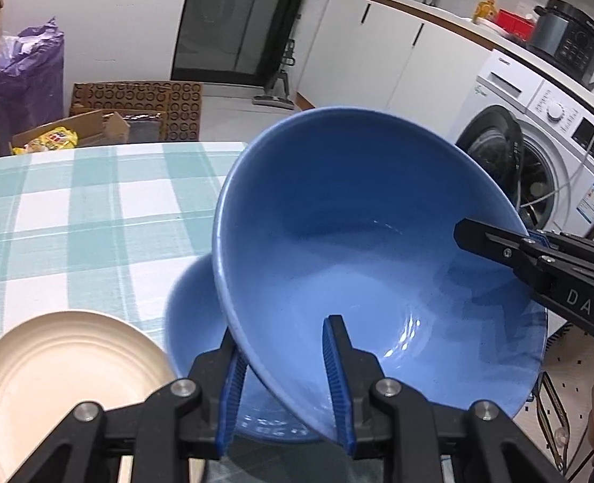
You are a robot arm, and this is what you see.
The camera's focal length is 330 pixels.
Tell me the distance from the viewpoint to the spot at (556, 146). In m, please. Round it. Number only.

0.71

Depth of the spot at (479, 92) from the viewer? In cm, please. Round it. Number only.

90

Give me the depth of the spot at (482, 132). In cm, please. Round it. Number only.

86

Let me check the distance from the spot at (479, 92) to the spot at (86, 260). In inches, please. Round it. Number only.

46

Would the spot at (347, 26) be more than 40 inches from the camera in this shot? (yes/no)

Yes.

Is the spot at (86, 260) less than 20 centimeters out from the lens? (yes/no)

No.

